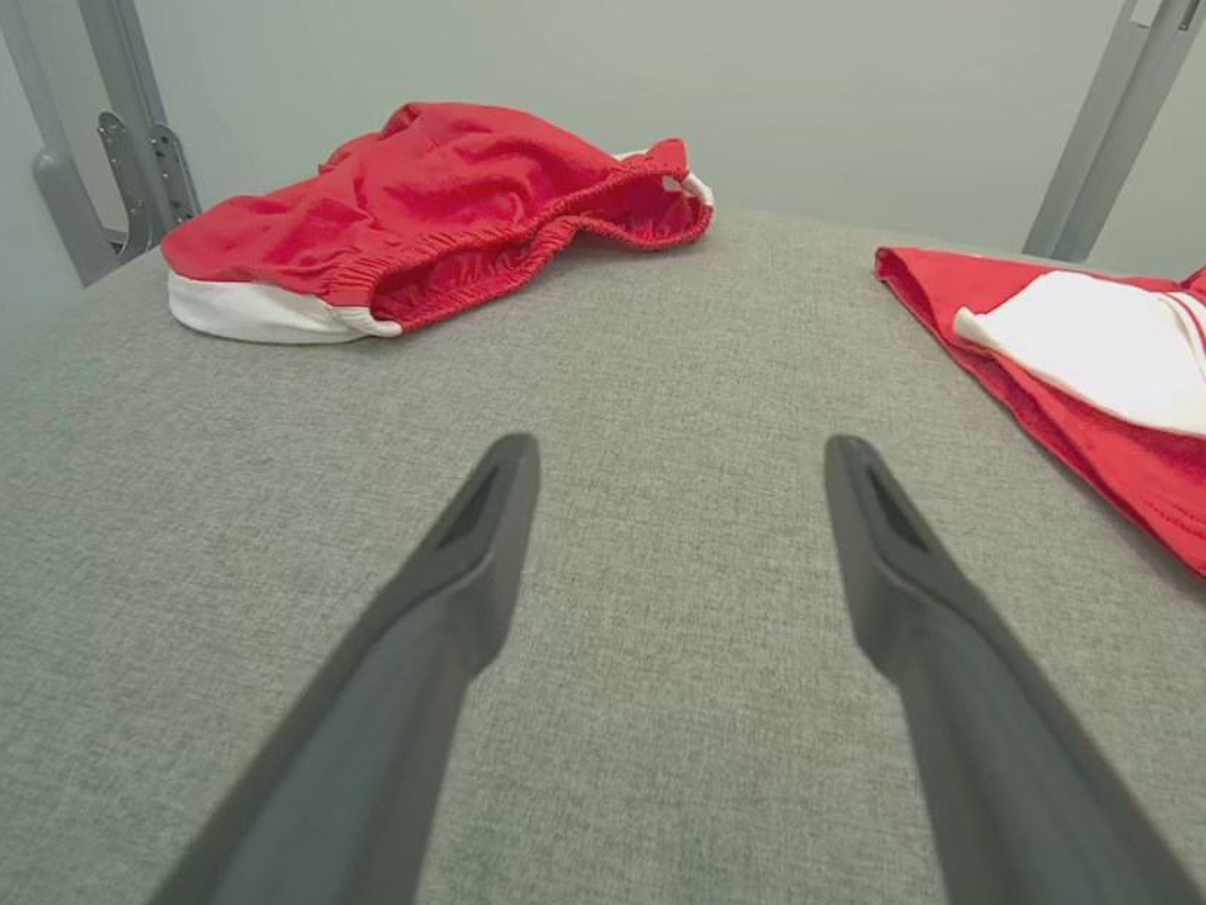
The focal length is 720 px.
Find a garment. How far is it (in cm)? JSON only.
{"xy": [448, 199], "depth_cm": 34.0}
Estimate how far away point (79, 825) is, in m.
0.148
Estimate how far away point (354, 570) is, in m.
0.198
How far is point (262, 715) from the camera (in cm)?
16.8
